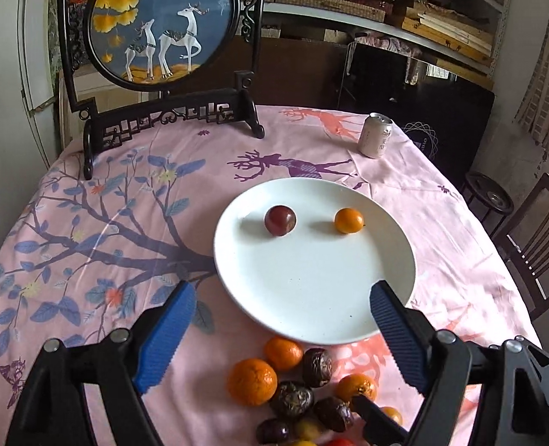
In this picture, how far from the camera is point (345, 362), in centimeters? I'd estimate 24cm.
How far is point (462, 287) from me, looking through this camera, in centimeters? I'd say 31cm.
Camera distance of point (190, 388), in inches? Looks like 8in.
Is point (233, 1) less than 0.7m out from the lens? yes
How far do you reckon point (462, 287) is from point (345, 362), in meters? That's roughly 0.22m.
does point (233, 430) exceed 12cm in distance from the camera yes
